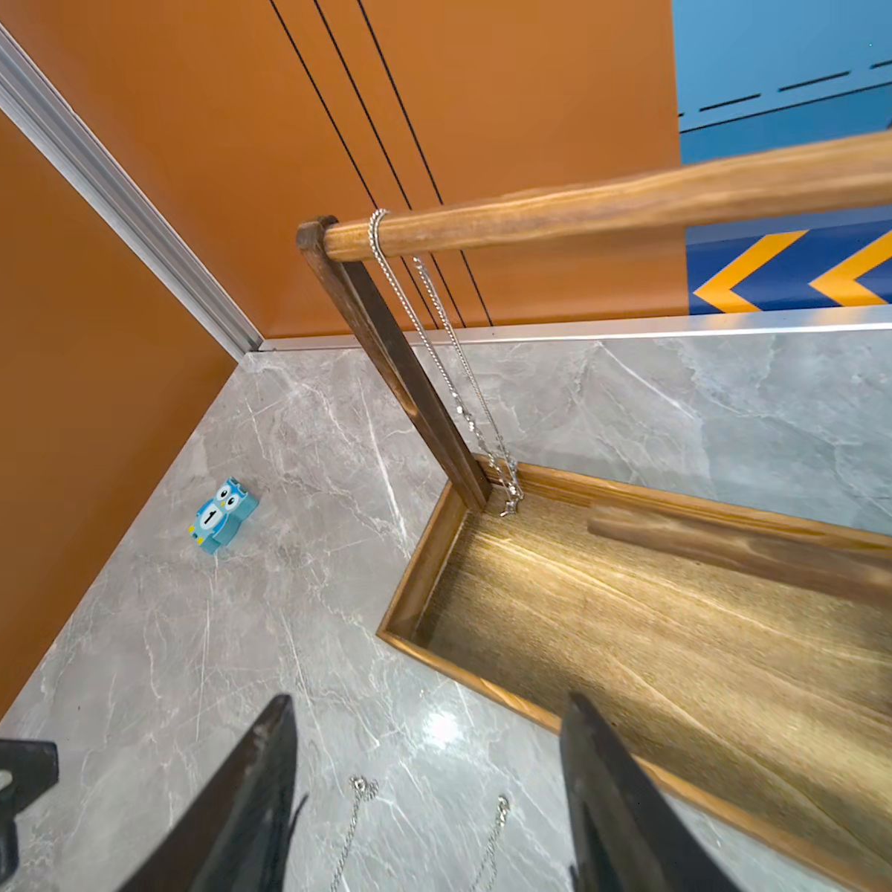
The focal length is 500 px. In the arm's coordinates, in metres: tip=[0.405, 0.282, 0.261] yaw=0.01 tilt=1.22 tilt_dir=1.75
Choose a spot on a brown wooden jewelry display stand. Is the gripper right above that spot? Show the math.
Brown wooden jewelry display stand: at (809, 667)
Where the gripper would land: (626, 842)
Offset right in the picture ~ 0.113 m
Offset up in the picture ~ 0.068 m
Picture right, in the arm's axes = (cos(yaw), sin(yaw)) = (cos(0.01), sin(0.01)) = (1.000, 0.010)
Picture up, in the arm's axes = (-sin(yaw), cos(yaw)) = (-0.010, 1.000)
Move = offset right * picture right + offset up * picture up = 0.113 * (1.000, 0.010) + 0.068 * (-0.010, 1.000) = (0.112, 0.069) m
Goal = tip + move = (0.405, 0.282) + (0.112, 0.069) = (0.517, 0.351) m
Distance to move = sqrt(0.112**2 + 0.069**2) = 0.132 m
Lined up (within 0.02 m)? 0.132 >= 0.02, so no
